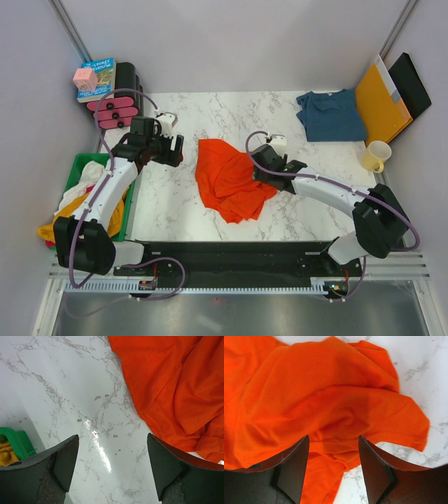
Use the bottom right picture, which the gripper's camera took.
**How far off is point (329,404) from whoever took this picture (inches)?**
7 inches

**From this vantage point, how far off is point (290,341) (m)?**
0.22 meters

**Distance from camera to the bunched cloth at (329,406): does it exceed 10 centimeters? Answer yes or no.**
yes

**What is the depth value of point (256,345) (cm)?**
21 centimeters

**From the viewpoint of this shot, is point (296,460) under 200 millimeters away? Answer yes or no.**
yes

